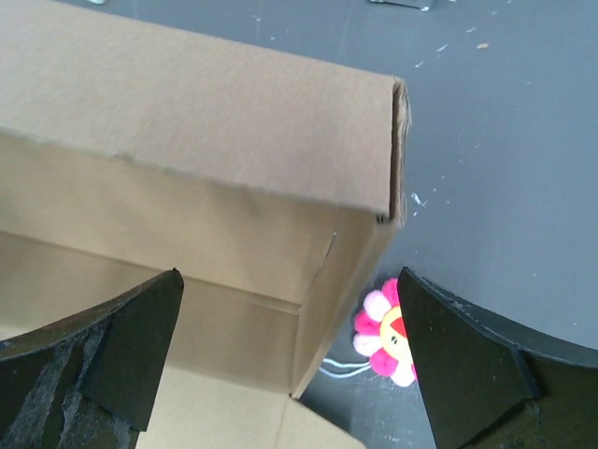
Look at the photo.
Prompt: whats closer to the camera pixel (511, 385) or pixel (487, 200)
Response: pixel (511, 385)

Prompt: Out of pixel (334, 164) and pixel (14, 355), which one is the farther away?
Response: pixel (334, 164)

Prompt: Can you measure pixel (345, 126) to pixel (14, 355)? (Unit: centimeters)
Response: 9.1

